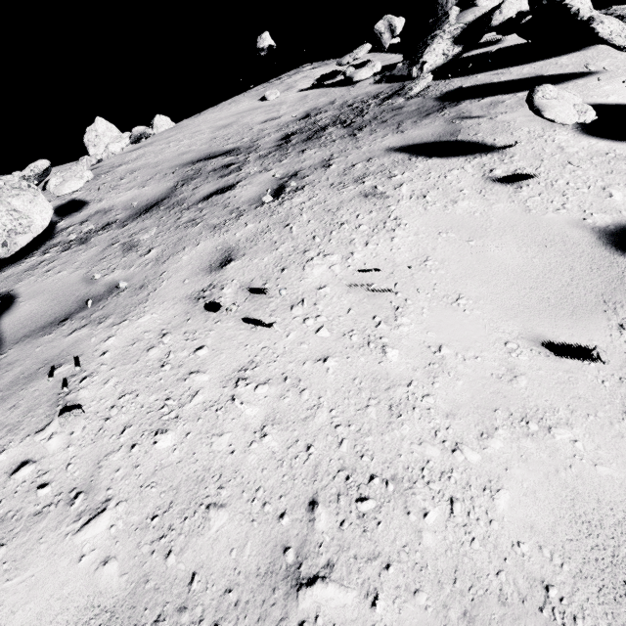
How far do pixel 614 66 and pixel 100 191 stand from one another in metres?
8.08

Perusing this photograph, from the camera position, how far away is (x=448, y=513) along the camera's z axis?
1.15 metres

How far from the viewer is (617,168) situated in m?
2.71

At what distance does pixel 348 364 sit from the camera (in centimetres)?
172

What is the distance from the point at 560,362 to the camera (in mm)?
1588

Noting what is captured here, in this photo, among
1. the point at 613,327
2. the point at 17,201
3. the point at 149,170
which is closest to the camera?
the point at 613,327

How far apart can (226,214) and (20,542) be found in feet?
9.79

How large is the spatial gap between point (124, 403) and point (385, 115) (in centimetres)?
567

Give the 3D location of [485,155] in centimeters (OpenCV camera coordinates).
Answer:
(172, -157, 311)

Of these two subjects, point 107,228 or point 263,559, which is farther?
point 107,228

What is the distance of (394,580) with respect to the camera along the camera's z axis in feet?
3.37

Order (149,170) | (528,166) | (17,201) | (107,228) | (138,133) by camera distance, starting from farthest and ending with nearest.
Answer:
(138,133), (149,170), (107,228), (17,201), (528,166)

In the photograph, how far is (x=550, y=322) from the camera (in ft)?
5.90

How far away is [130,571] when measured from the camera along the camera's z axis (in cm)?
112

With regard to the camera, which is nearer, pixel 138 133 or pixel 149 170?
pixel 149 170

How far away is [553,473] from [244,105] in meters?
12.0

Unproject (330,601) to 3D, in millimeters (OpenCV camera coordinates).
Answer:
(55, 927, 1007)

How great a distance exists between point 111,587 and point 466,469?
1369 millimetres

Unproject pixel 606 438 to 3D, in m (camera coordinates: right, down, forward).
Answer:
(1.21, 0.52, 1.29)

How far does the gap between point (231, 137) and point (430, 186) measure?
208 inches

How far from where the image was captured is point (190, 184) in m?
4.89

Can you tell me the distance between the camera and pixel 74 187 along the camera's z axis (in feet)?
12.0

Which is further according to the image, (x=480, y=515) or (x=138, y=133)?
(x=138, y=133)
